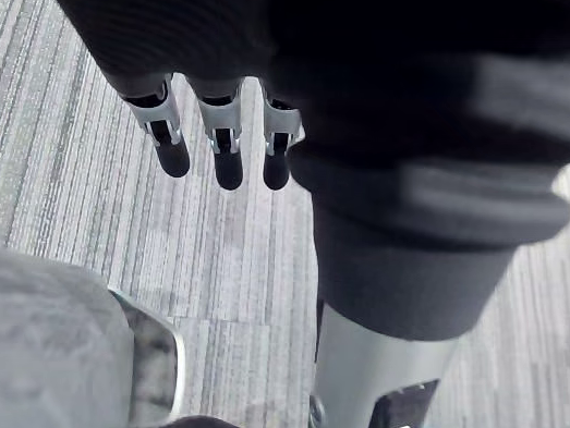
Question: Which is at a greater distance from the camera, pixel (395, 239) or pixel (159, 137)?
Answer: Pixel (159, 137), by depth.

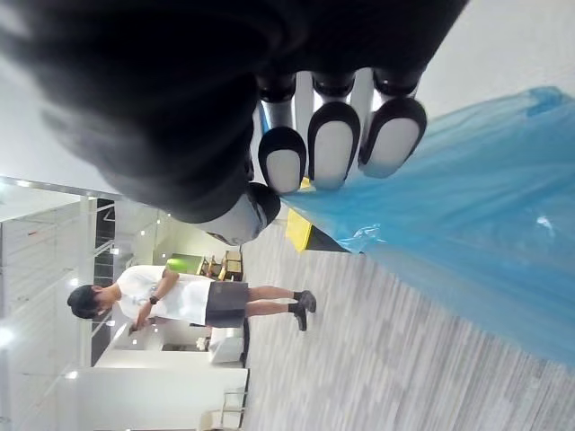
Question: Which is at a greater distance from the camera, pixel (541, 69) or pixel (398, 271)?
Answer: Pixel (541, 69), by depth.

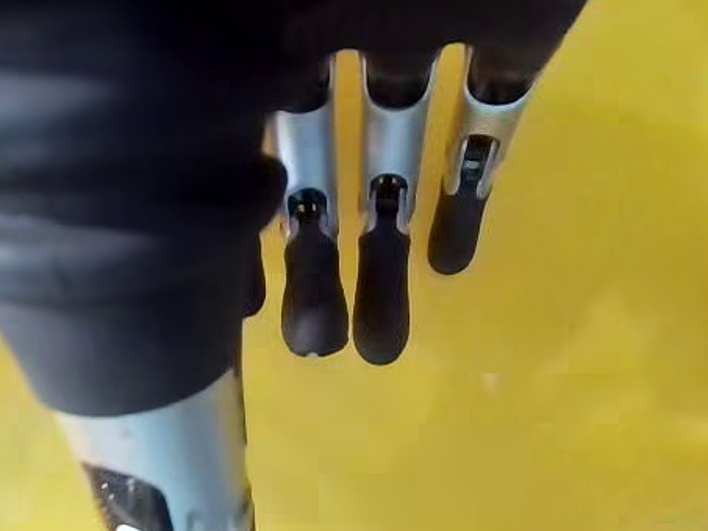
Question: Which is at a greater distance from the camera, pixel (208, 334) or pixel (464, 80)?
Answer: Pixel (464, 80), by depth.

